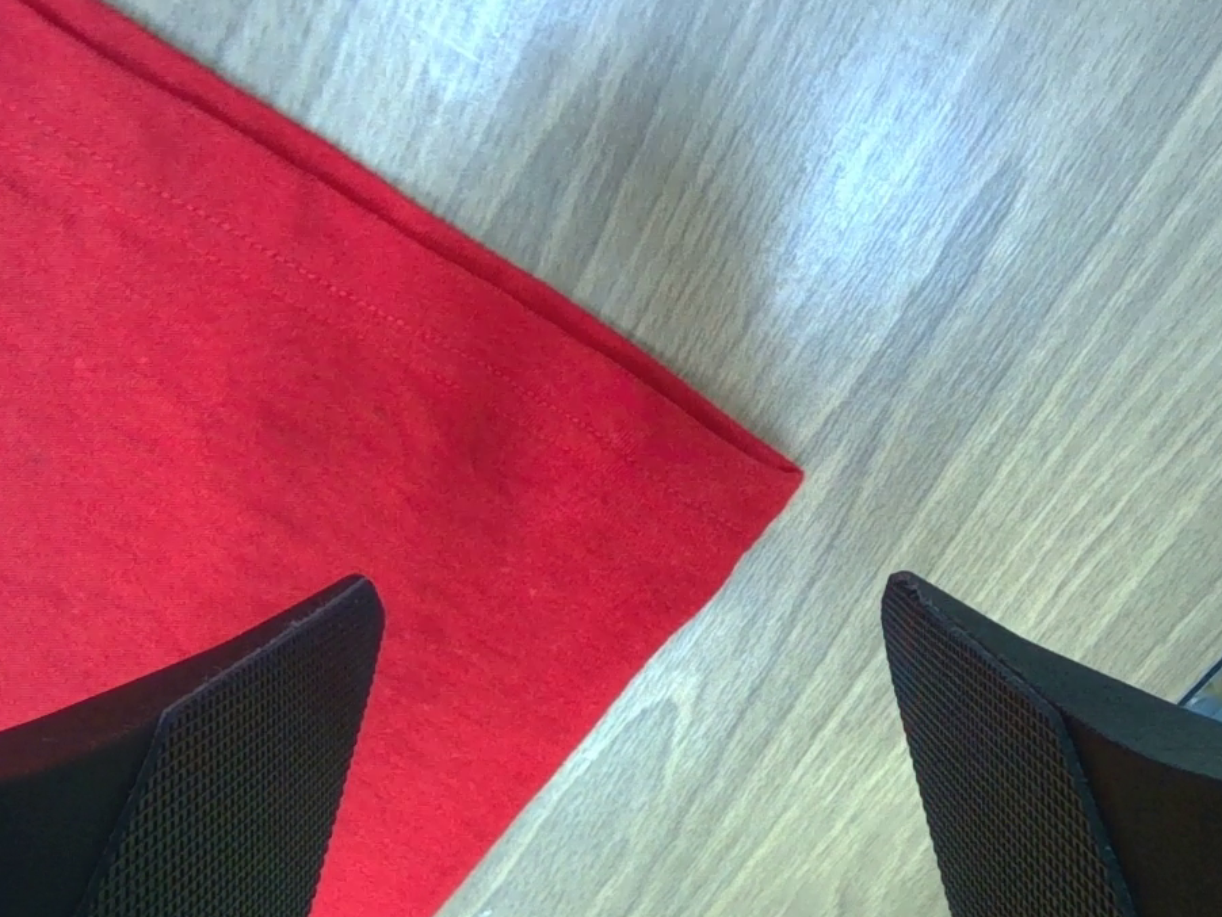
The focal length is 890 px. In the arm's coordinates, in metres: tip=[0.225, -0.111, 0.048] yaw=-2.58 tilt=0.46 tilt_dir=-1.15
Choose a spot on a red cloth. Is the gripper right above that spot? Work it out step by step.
Red cloth: at (184, 390)
Spot straight below the gripper: (623, 506)
Gap right in the picture: about -0.083 m
Gap up in the picture: about 0.029 m
Picture right, in the arm's axes = (cos(yaw), sin(yaw)) = (cos(-2.58), sin(-2.58)) = (-0.846, -0.533)
Picture up, in the arm's axes = (-sin(yaw), cos(yaw)) = (0.533, -0.846)
Move = gap right * picture right + gap up * picture up = -0.083 * (-0.846, -0.533) + 0.029 * (0.533, -0.846) = (0.086, 0.020) m
Goal = tip + move = (0.225, -0.111) + (0.086, 0.020) = (0.311, -0.091) m
Length of the move = sqrt(0.086^2 + 0.020^2) = 0.088 m
Lined up (within 0.02 m)? 0.088 >= 0.02, so no
